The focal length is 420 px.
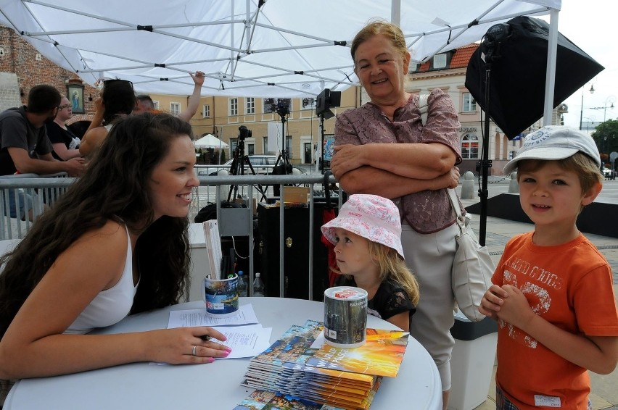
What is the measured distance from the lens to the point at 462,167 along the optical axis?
105ft

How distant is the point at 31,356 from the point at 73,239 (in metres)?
0.31

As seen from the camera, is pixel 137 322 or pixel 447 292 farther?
pixel 447 292

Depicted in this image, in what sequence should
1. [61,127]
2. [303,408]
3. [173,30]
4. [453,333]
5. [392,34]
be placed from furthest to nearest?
[173,30]
[61,127]
[453,333]
[392,34]
[303,408]

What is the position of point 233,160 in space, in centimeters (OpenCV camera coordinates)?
(-120, -71, 673)

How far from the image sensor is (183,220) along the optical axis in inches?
69.3

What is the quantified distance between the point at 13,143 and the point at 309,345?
3.60m

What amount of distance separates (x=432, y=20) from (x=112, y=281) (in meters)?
6.57

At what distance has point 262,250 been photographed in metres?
3.71

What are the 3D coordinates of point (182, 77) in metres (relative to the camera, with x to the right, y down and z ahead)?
(-2.85, -2.88, 9.46)

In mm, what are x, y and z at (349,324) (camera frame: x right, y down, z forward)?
(106, 307, 1084)

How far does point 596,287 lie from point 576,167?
0.37m

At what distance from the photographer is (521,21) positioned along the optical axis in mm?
3344

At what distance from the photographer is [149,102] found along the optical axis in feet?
17.6

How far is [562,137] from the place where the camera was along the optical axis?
1.33 meters

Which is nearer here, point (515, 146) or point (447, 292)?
point (447, 292)

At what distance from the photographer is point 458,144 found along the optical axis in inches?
71.5

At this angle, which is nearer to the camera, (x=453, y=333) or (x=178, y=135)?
(x=178, y=135)

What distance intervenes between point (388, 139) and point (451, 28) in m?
5.82

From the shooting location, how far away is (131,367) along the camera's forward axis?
3.67 ft

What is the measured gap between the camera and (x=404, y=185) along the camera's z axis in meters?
1.75

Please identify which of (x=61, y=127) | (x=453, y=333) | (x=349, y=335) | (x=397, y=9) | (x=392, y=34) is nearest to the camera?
(x=349, y=335)

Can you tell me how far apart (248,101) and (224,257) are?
3686cm
